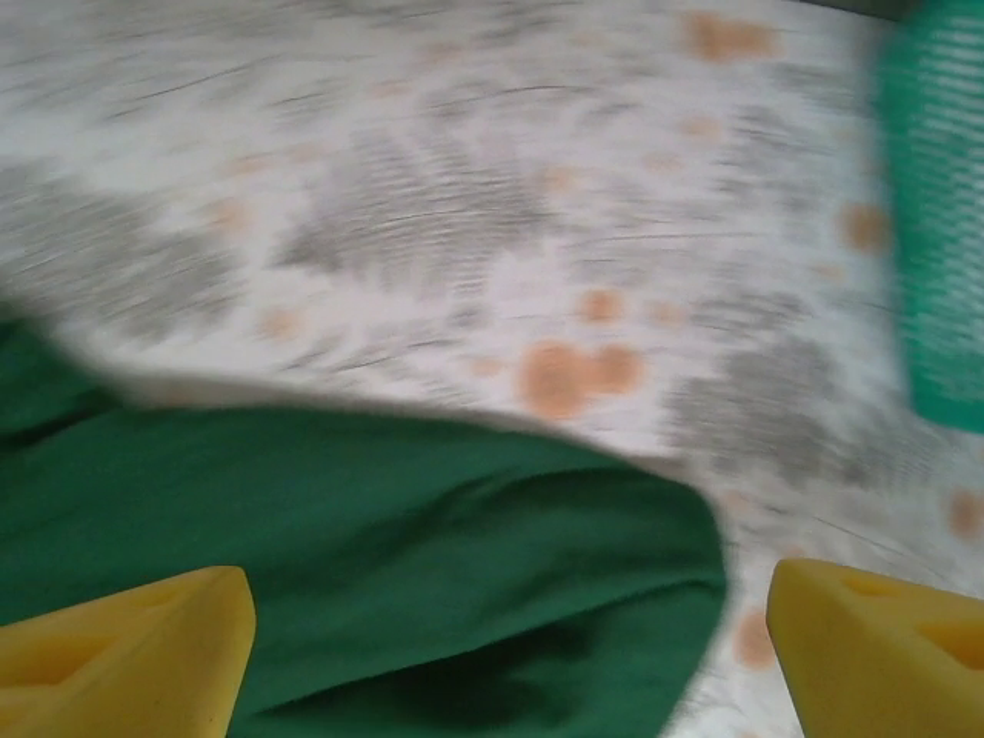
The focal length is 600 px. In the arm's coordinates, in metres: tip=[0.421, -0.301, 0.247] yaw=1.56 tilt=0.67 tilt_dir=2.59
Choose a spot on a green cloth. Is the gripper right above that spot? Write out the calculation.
Green cloth: pixel (458, 580)
Where the gripper would land: (341, 486)
Error right in the image ≈ 0.055 m
Error up in the image ≈ -0.046 m
Image right, in the arm's axes = (cos(yaw), sin(yaw)) = (cos(1.56), sin(1.56)) = (0.011, 1.000)
Image up, in the arm's axes = (-sin(yaw), cos(yaw)) = (-1.000, 0.011)
Move = error right · image right + error up · image up = 0.055 · (0.011, 1.000) + (-0.046) · (-1.000, 0.011) = (0.047, 0.054) m
Target = tip + move = (0.421, -0.301) + (0.047, 0.054) = (0.468, -0.247) m
Distance to move = √(0.047² + 0.054²) = 0.072 m
Lined up (within 0.02 m)? 0.072 ≥ 0.02, so no
